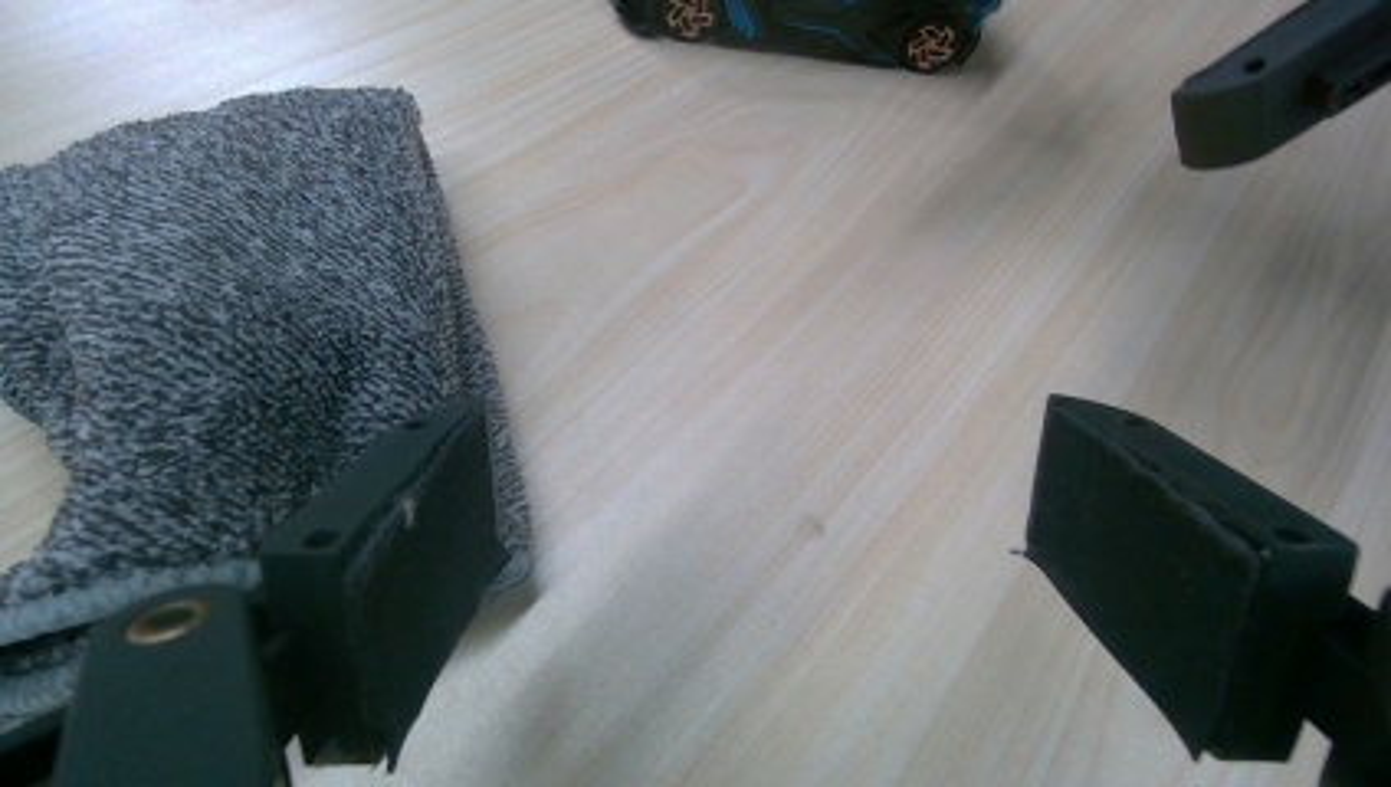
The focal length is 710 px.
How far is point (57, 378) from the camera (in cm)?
13.2
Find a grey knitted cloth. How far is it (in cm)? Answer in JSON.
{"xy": [237, 322], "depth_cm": 12.2}
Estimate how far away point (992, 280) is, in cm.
21.2
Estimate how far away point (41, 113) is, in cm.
20.7
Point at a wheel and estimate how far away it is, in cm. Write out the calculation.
Pixel: (939, 44)
Opposite edges: (903, 47), (972, 47)
Size in the image = 972 - 903 = 69 px
Real size: about 2.6 cm
Distance = focal length * real size / size in the image = 710 * 2.6 / 69 = 26.8 cm
